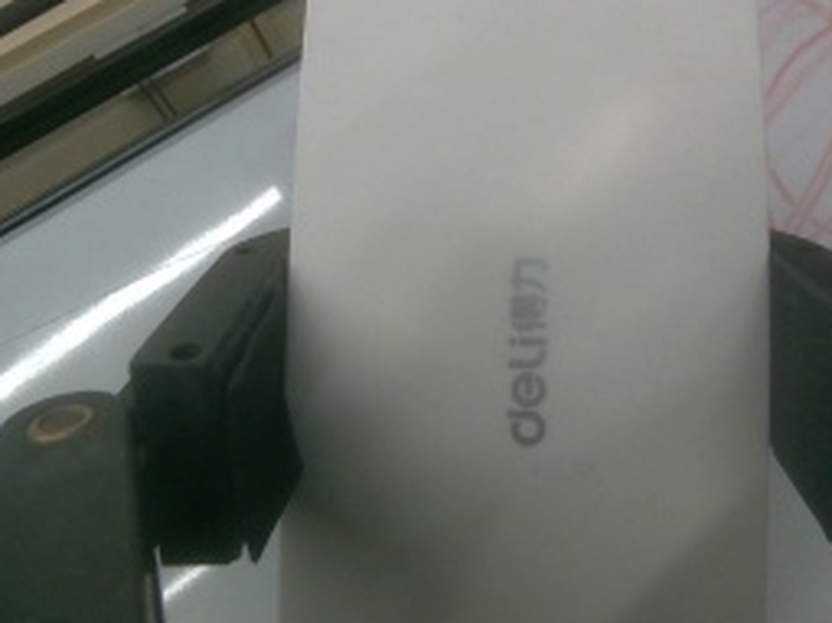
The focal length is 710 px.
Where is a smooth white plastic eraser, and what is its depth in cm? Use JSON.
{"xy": [530, 357], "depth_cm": 8.6}
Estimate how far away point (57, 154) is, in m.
1.216
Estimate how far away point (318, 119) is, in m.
0.090
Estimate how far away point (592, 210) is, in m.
0.088
